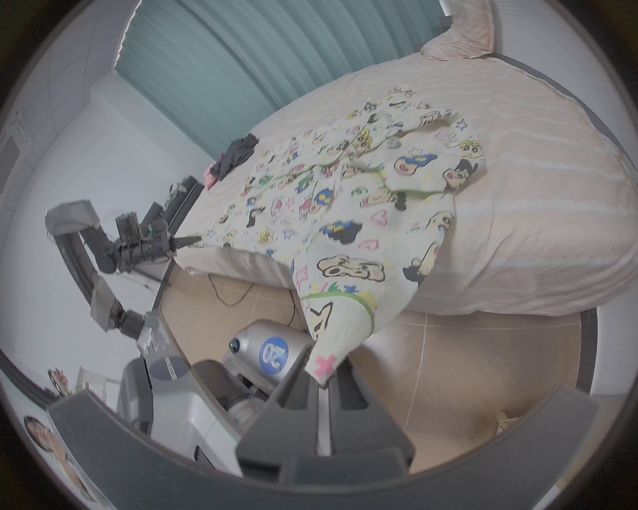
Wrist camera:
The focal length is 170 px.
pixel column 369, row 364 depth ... 19 inches.
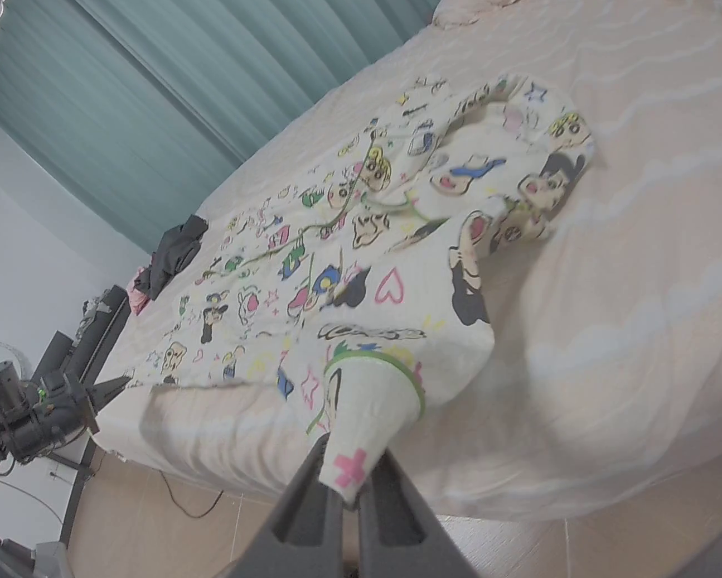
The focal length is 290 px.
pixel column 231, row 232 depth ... 24 inches.
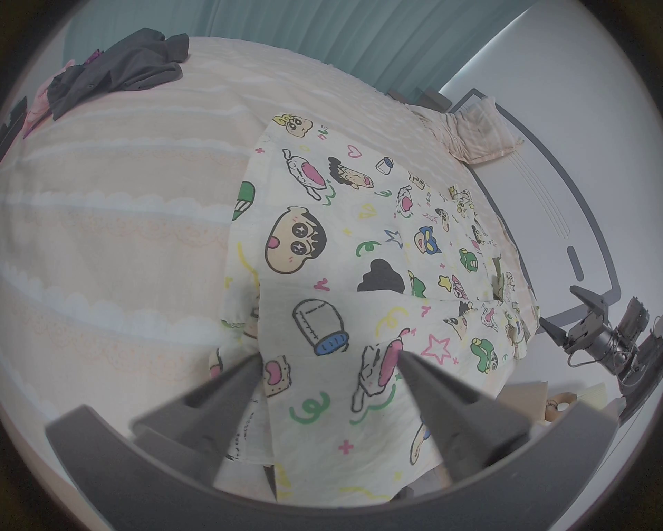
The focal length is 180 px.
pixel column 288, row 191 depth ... 5 inches.
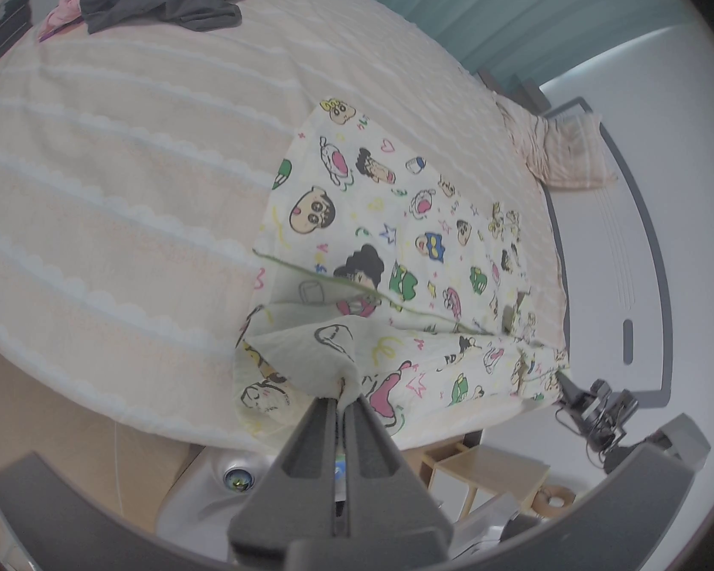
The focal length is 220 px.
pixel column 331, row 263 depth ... 8 inches.
